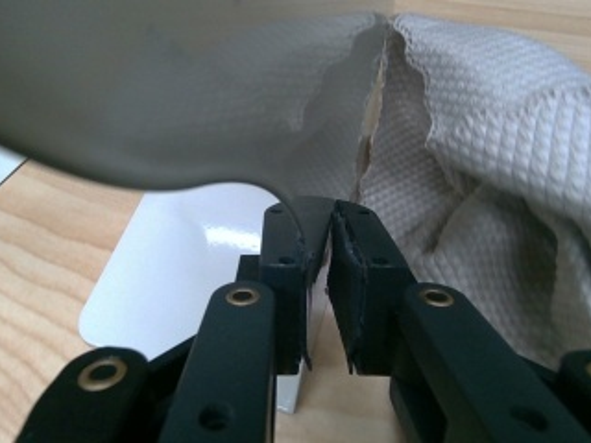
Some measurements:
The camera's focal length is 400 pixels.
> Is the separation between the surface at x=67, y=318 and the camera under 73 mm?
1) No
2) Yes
1)
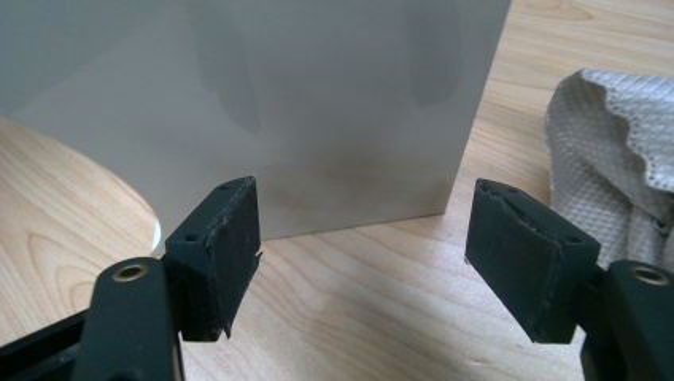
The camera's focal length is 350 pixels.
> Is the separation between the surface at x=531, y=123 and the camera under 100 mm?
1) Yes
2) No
2)
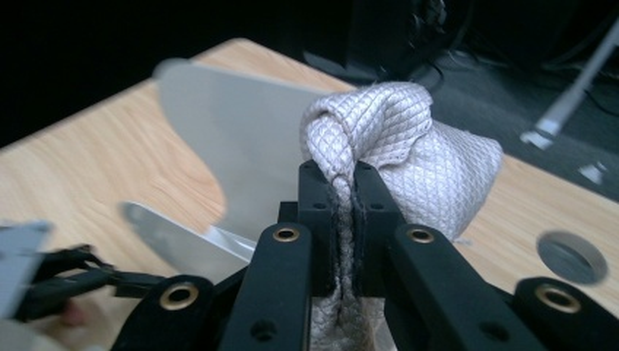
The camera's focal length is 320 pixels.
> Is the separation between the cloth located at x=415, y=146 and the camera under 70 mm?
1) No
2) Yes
1)
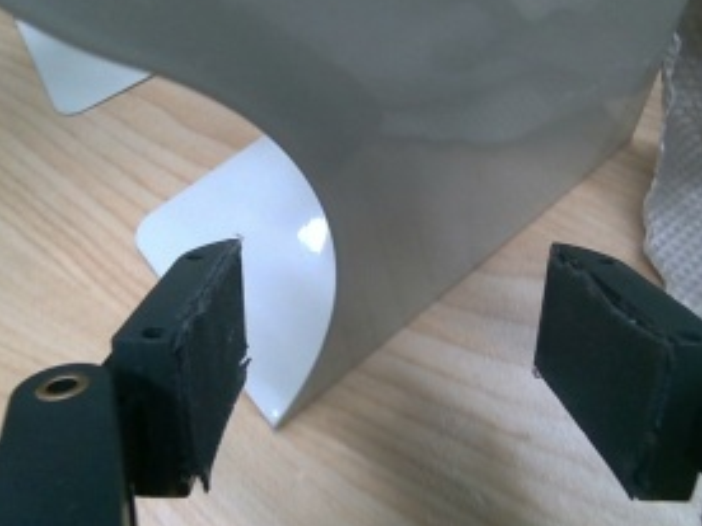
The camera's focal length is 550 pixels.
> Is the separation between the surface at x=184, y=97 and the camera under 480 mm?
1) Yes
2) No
1)
